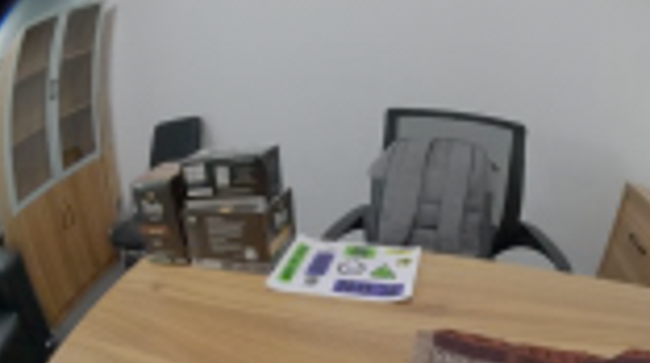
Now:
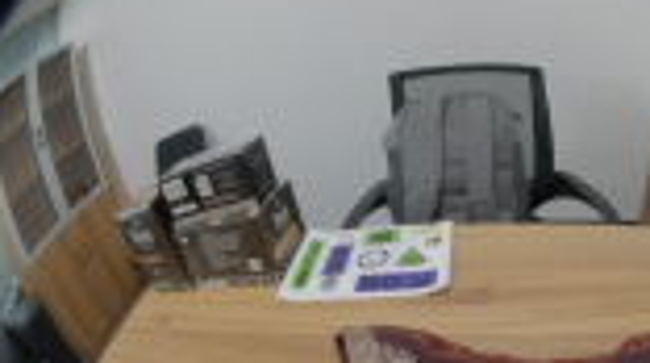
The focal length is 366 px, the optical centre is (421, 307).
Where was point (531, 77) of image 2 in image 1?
[514, 133]
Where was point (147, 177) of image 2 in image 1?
[143, 156]
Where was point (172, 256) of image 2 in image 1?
[176, 232]
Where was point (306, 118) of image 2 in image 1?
[300, 134]
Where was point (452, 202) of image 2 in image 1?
[421, 234]
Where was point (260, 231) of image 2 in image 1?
[262, 226]
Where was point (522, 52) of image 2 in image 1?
[511, 108]
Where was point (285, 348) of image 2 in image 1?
[268, 326]
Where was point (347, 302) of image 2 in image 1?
[325, 298]
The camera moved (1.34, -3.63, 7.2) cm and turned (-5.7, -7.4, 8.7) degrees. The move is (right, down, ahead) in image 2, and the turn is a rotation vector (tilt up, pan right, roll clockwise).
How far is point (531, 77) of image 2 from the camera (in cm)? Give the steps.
Same point in image 1: (514, 133)
Lens distortion: too large to triangulate
Depth by eye ≈ 78.8 cm
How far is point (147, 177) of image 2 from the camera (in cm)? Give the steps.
Same point in image 1: (143, 156)
Lens distortion: too large to triangulate
Depth by eye ≈ 153.6 cm
